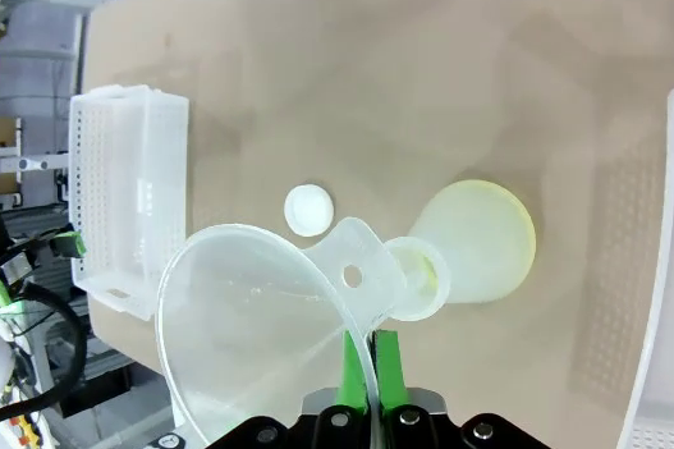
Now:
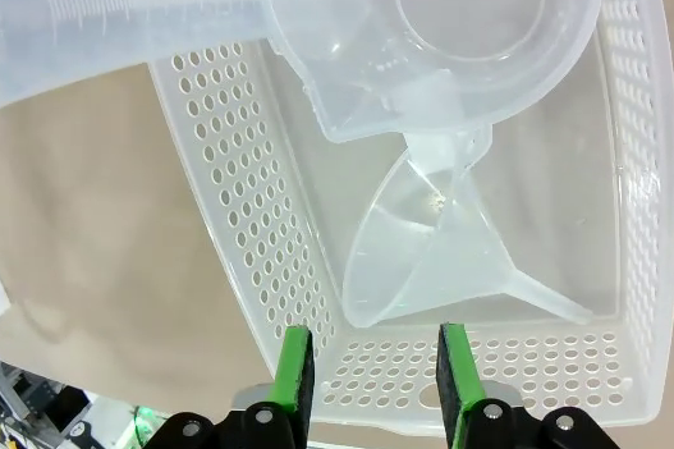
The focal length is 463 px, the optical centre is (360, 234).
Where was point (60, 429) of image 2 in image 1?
[66, 414]
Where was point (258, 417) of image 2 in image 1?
on the gripper
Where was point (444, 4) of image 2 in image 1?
out of view
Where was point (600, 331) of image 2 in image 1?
out of view
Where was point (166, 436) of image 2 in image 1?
on the gripper
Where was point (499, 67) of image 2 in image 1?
out of view
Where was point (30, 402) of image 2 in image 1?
[59, 381]
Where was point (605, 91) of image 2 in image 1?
out of view
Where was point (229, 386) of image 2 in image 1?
out of view
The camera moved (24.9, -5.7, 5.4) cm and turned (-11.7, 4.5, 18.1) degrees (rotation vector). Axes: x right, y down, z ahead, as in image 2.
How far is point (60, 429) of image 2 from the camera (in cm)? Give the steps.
Same point in image 1: (66, 414)
Lens distortion: too large to triangulate
Depth by eye ≈ 195.7 cm
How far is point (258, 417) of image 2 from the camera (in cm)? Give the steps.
Same point in image 1: it moves with the camera, so can't triangulate
Depth by eye ≈ 10.3 cm
